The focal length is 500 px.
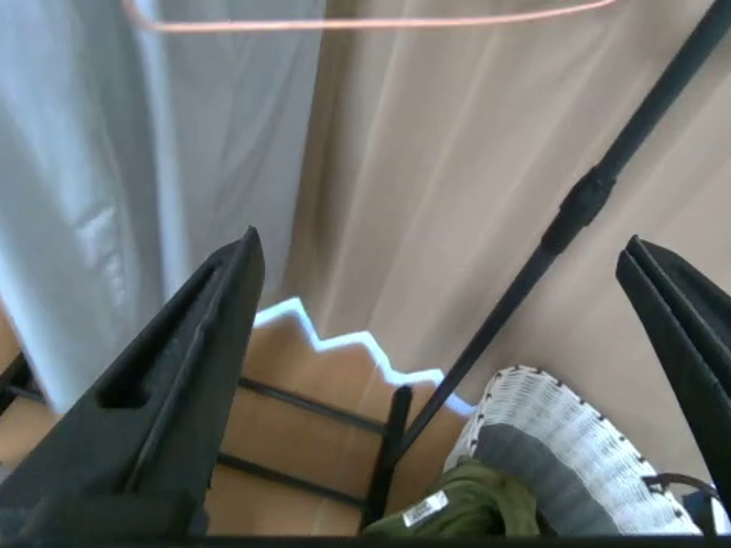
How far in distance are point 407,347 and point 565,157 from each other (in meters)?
0.557

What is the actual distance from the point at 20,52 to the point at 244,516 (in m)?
0.784

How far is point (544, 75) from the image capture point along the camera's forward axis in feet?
2.032

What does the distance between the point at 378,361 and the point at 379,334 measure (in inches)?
2.34

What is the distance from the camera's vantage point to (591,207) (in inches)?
17.54

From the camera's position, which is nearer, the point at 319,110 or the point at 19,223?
the point at 19,223

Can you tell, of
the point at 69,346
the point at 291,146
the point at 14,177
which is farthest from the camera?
the point at 291,146

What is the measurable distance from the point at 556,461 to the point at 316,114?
0.693 m

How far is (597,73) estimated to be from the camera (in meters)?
0.599

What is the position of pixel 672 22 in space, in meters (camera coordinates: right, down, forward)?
(0.352, -0.290, 0.536)

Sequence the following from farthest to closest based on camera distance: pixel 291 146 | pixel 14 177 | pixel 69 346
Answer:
1. pixel 291 146
2. pixel 69 346
3. pixel 14 177

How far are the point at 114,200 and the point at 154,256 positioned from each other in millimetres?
131

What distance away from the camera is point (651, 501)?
2.219 feet

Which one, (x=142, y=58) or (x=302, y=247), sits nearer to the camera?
(x=142, y=58)

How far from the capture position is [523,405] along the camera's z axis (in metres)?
0.806

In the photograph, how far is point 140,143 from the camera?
507mm

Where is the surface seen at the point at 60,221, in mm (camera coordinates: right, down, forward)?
(-266, -46, 456)

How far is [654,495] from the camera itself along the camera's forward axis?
2.202 ft

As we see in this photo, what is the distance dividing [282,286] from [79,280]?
58.6 cm

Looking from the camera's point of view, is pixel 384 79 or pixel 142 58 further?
pixel 384 79

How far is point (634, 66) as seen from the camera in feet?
1.904

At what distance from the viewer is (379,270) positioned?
982 mm

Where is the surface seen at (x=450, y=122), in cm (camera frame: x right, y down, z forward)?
(12.3, -21.7, 70.4)
